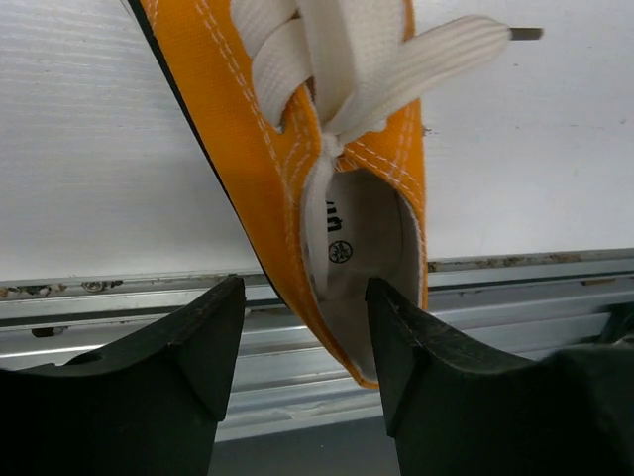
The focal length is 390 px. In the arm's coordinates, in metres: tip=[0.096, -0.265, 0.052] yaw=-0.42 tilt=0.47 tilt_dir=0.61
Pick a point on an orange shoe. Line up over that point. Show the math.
Orange shoe: pixel (298, 91)
Spot straight below the gripper: (304, 285)
Gap right in the image ≈ -0.006 m
Gap up in the image ≈ 0.073 m
Image right, in the arm's axes = (cos(yaw), sin(yaw)) = (cos(-0.42), sin(-0.42)) = (0.913, -0.408)
Image up, in the arm's axes = (-sin(yaw), cos(yaw)) = (0.408, 0.913)
Move = gap right * image right + gap up * image up = -0.006 * (0.913, -0.408) + 0.073 * (0.408, 0.913) = (0.024, 0.069) m
Goal = tip + move = (0.096, -0.265) + (0.024, 0.069) = (0.120, -0.196) m
Length of the move = sqrt(0.024^2 + 0.069^2) = 0.073 m
Lined up to begin with (within 0.02 m)? 0.073 >= 0.02, so no
